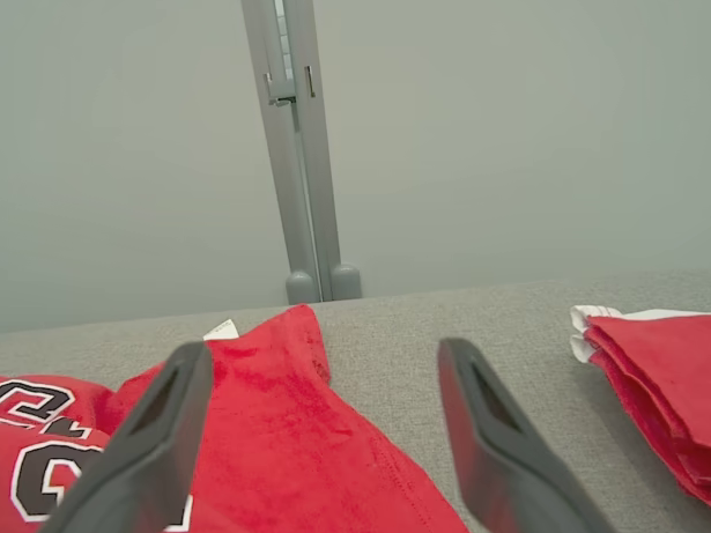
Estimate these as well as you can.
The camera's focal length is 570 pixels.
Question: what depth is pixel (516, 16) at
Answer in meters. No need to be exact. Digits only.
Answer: 0.55

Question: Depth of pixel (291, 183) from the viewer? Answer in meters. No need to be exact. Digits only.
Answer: 0.60

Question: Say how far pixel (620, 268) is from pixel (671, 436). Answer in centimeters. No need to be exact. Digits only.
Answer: 43

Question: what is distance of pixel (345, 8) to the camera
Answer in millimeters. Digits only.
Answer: 544

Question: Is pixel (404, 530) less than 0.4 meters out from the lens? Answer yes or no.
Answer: yes

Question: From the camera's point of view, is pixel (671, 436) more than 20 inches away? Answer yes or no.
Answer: no

